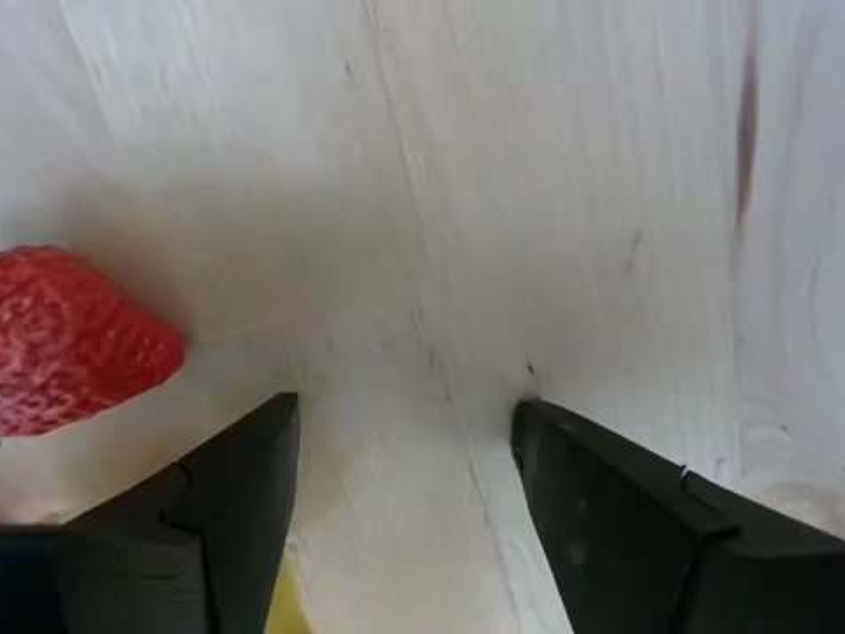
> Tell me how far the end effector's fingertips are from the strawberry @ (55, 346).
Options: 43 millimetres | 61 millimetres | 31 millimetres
61 millimetres
